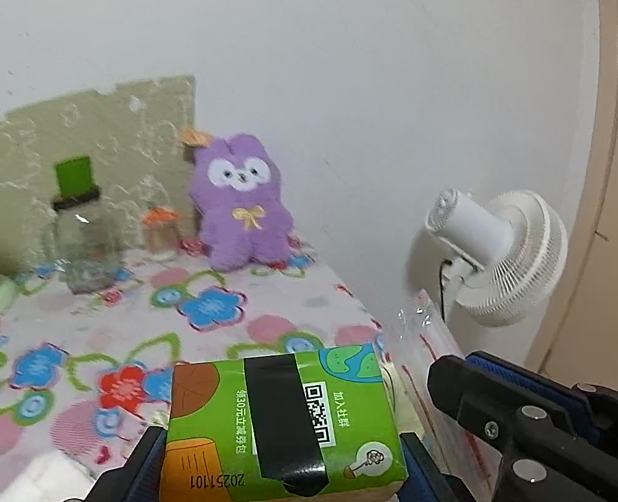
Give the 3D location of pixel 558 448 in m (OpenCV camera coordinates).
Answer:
(0.053, 0.037, 0.059)

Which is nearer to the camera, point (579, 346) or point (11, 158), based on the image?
point (11, 158)

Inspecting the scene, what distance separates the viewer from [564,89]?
0.819 metres

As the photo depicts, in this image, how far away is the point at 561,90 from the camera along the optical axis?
0.817 meters

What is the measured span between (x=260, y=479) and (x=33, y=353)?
406 millimetres

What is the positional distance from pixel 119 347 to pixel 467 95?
79.9 centimetres

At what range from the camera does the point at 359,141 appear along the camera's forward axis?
27.63 inches

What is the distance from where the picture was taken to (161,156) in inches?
23.02

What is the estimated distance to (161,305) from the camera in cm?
45.1

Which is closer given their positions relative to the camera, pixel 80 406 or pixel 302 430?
pixel 302 430

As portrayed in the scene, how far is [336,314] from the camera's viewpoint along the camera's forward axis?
17.63 inches

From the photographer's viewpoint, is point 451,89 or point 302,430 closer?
point 302,430

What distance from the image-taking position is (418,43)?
0.658 meters

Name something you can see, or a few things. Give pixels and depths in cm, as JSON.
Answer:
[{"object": "purple plush", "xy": [245, 205], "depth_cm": 53.5}, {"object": "small orange-lidded jar", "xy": [161, 230], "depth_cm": 54.1}, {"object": "green lid", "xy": [74, 176], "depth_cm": 42.7}, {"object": "green tissue pack", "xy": [282, 428], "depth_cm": 10.0}, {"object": "white folded cloth", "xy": [40, 491], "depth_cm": 17.7}]

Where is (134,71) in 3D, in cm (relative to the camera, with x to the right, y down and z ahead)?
(-26.0, -29.8, 51.4)

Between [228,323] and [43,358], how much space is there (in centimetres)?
22.4

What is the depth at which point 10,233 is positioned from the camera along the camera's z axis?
0.515 m

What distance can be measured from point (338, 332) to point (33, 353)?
14.20 inches
